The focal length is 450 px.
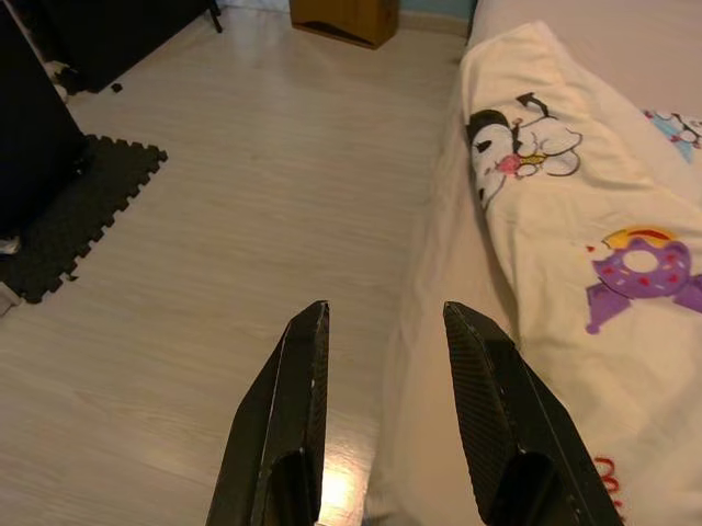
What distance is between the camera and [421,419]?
0.447m

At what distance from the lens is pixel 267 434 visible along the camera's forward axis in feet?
0.234

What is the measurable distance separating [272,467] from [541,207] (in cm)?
47.6

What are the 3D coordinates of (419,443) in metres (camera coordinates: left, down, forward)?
(-0.059, 0.175, 0.434)

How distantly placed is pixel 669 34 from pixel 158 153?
124.9 centimetres

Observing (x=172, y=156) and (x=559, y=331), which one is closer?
(x=559, y=331)

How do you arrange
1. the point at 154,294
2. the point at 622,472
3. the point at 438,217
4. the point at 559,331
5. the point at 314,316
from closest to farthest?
the point at 314,316
the point at 622,472
the point at 559,331
the point at 438,217
the point at 154,294

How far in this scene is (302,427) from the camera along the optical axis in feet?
0.239

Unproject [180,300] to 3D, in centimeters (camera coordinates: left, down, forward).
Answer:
(38.9, 8.7, 98.6)

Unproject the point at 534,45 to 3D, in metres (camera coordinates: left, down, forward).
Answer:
(-0.233, -0.286, 0.596)

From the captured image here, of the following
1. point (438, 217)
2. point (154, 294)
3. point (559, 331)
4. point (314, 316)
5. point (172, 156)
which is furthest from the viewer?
point (172, 156)

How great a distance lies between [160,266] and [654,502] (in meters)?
0.999

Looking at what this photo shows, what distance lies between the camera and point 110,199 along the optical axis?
3.841 ft

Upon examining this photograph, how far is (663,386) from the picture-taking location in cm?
35.6

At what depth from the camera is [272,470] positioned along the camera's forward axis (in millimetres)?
67

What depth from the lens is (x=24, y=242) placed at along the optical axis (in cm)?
106.3

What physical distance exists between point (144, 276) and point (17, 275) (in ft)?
0.919

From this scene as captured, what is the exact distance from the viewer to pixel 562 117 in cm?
53.0

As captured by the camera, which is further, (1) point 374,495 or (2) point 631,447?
(1) point 374,495

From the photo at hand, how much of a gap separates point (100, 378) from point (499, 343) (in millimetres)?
978

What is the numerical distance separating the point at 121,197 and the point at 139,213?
0.257 ft

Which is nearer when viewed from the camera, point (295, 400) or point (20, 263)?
point (295, 400)

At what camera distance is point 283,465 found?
69 mm
